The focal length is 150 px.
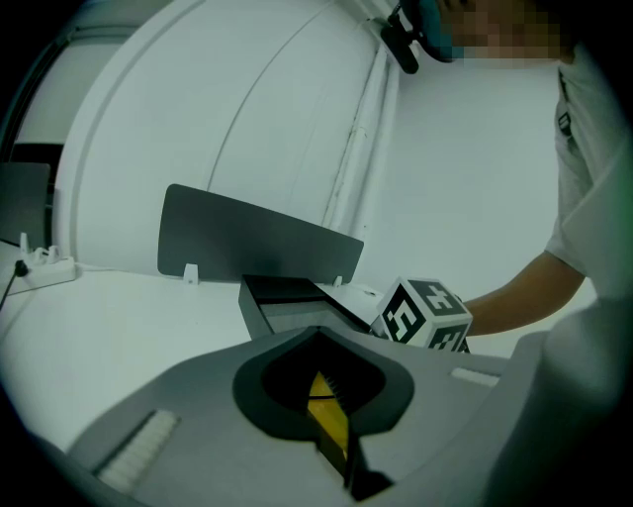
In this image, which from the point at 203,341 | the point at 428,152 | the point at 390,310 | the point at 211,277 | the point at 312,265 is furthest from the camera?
the point at 428,152

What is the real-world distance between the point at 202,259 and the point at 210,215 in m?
0.12

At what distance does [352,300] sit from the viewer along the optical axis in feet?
1.99

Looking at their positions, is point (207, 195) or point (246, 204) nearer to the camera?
point (207, 195)

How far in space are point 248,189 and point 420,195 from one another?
91.0cm

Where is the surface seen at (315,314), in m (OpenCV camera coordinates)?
(-0.004, 0.131, 0.306)

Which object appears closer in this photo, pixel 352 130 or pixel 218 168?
pixel 218 168

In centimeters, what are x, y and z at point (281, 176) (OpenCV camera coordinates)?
(-13.7, -29.8, 53.5)

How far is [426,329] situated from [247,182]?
23.06 inches

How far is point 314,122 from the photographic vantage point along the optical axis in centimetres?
53.4

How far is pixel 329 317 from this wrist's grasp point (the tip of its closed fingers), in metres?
0.22

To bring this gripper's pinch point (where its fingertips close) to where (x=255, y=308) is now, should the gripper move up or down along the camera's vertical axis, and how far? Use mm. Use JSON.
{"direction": "down", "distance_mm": 43}

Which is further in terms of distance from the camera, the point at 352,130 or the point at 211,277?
the point at 352,130

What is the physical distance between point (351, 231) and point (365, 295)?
1.170ft

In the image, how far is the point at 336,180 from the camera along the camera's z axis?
684 millimetres

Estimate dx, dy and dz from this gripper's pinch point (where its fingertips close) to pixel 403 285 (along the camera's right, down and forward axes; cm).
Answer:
(8.1, -2.0, 2.9)

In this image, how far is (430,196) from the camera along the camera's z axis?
28.07 inches

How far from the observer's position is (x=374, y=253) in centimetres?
93.3

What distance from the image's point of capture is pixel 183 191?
0.890 feet

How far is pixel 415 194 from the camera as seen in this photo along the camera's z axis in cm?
77.3

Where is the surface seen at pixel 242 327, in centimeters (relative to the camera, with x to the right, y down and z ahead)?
(-15.3, 15.4, 27.3)

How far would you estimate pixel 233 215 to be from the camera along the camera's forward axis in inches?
14.38

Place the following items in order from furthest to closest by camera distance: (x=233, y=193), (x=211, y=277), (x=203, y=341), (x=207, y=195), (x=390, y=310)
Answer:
(x=233, y=193) > (x=211, y=277) > (x=207, y=195) > (x=203, y=341) > (x=390, y=310)

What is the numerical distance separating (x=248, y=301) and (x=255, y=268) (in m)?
0.19

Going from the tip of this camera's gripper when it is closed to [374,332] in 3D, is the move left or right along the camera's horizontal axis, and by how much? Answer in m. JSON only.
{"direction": "right", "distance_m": 0.065}

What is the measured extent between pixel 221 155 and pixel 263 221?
27.4 centimetres

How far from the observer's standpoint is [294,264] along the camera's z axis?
0.54 meters
